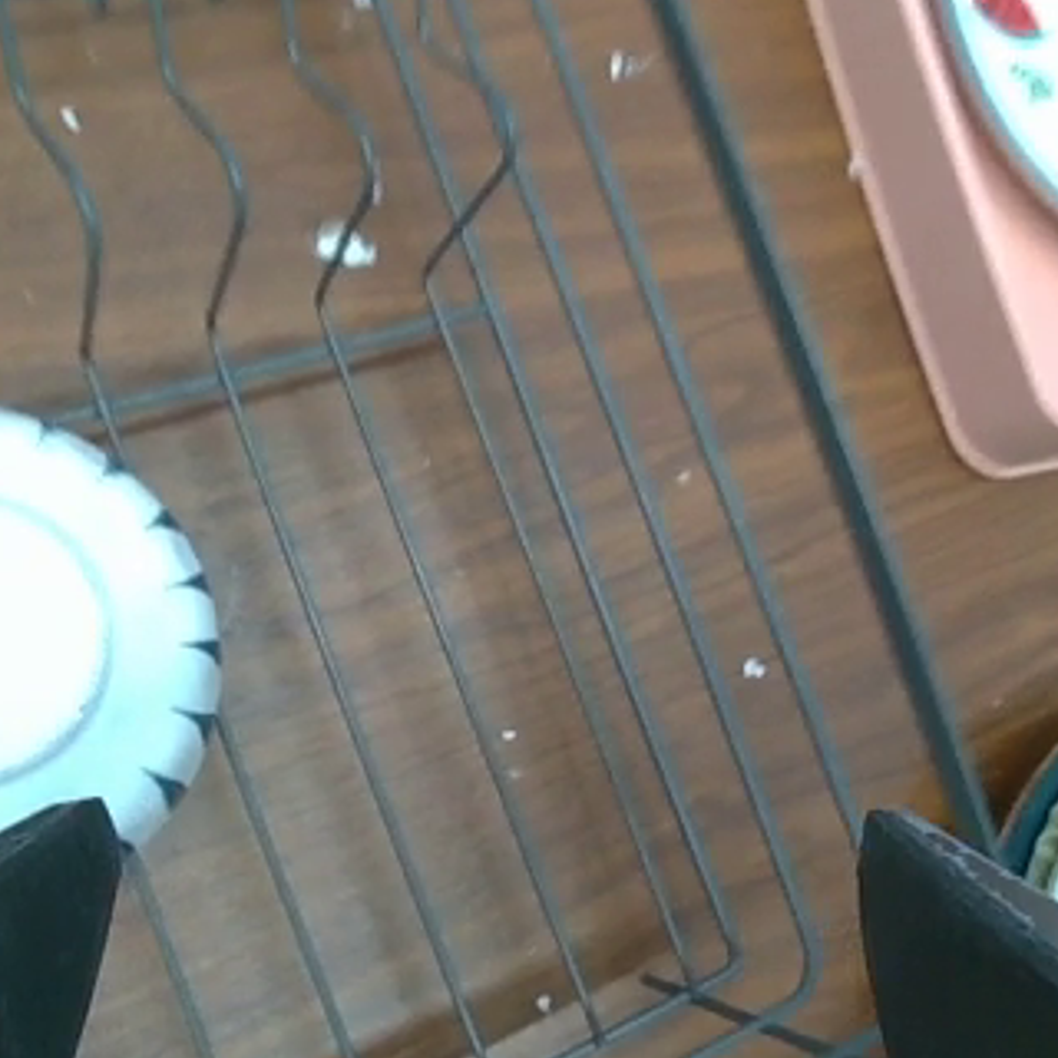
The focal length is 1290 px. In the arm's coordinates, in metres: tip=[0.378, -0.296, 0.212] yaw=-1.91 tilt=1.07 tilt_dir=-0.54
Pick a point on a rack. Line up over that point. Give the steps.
Rack: pixel (243, 147)
Where the gripper would land: (239, 858)
Gap right in the picture ≈ -0.009 m
Gap up in the picture ≈ 0.192 m
Picture right, in the arm's axes = (cos(yaw), sin(yaw)) = (cos(-1.91), sin(-1.91)) = (-0.333, -0.943)
Picture up, in the arm's axes = (-sin(yaw), cos(yaw)) = (0.943, -0.333)
Move = gap right × picture right + gap up × picture up = -0.009 × (-0.333, -0.943) + 0.192 × (0.943, -0.333) = (0.184, -0.055) m
Goal = tip + move = (0.378, -0.296) + (0.184, -0.055) = (0.562, -0.351) m
Length of the move = √(0.184² + (-0.055)²) = 0.192 m
Lined up to begin with (within 0.02 m)? 0.192 ≥ 0.02, so no
